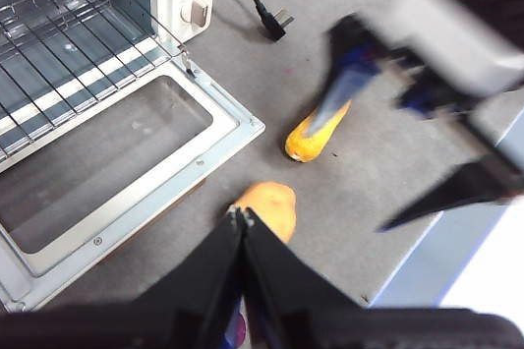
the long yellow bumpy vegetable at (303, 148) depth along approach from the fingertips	354 mm.
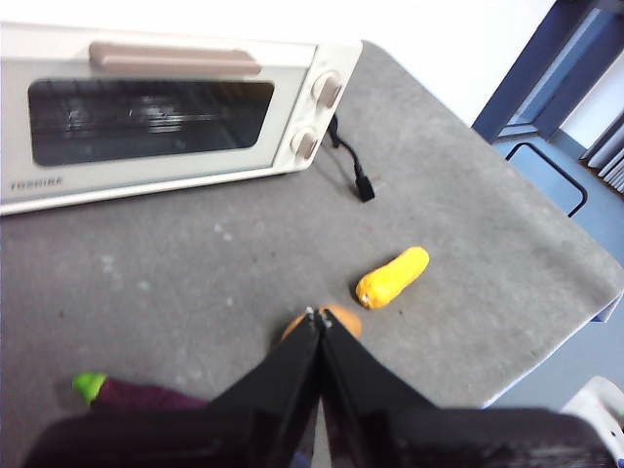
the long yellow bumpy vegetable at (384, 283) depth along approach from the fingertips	341 mm.
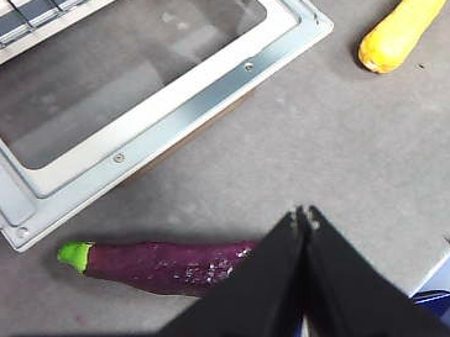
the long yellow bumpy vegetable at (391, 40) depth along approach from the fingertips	377 mm.
